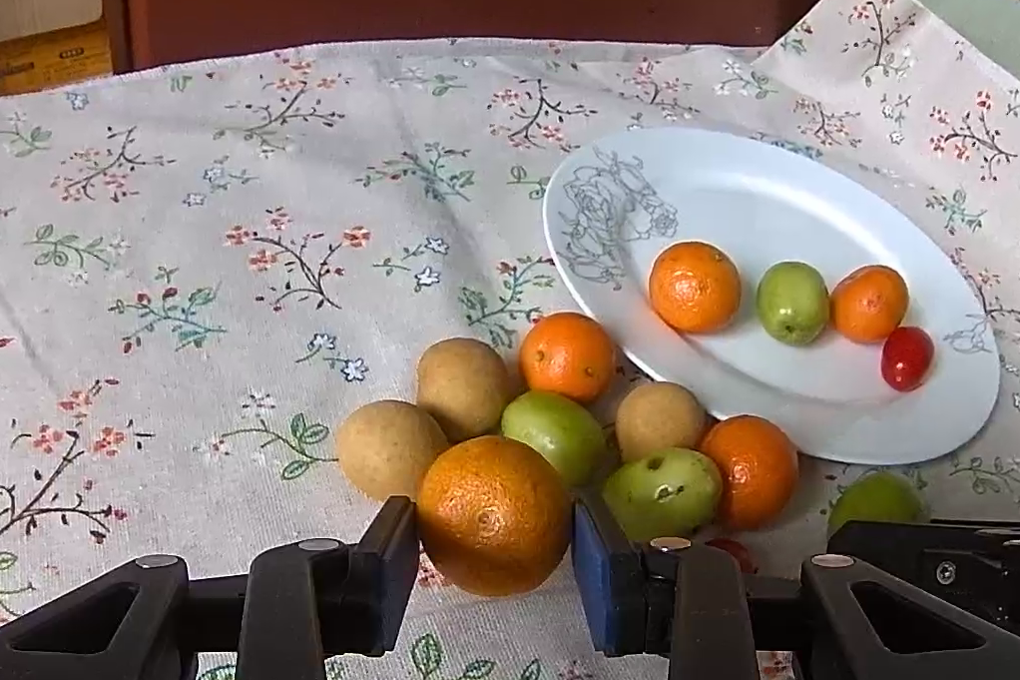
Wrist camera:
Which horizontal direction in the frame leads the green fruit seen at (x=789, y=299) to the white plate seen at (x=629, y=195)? left
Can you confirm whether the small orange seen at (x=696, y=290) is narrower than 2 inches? yes
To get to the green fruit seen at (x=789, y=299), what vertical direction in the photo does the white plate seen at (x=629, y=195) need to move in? down
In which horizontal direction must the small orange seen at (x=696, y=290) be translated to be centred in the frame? left
